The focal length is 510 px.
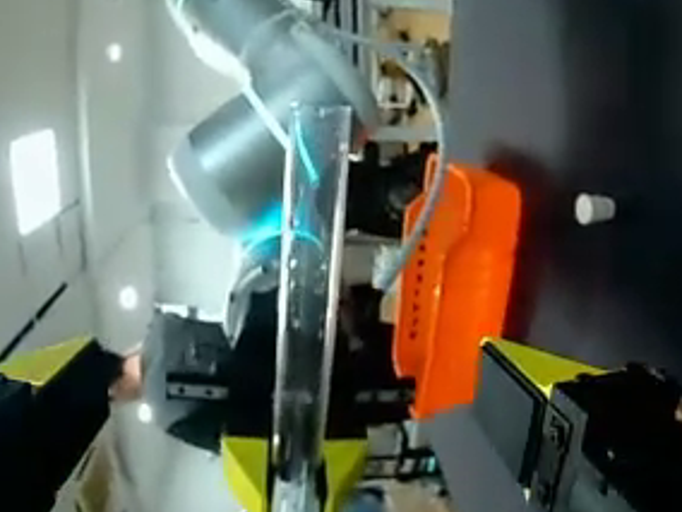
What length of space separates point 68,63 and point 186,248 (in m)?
2.670

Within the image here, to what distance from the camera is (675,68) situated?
26.1cm

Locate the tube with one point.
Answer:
[308, 256]

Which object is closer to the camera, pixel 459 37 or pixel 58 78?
pixel 459 37

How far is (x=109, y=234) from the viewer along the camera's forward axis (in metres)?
4.221

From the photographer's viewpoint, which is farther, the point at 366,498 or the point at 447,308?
the point at 366,498

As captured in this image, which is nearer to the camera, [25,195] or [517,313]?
[517,313]

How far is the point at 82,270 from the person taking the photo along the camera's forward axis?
377.5 centimetres

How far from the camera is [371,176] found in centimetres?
171.4

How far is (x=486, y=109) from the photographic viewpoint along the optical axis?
0.593 m

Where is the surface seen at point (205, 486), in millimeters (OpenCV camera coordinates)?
(-1461, 2726, 5346)

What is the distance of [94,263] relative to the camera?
12.661 feet

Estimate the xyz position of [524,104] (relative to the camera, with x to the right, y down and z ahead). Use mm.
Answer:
(194, -149, 489)

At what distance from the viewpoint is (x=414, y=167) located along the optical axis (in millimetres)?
1658

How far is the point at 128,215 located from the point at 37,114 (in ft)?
6.407

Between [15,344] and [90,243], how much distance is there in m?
1.302

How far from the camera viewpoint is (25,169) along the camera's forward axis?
271.2 centimetres

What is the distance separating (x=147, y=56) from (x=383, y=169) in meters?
4.154
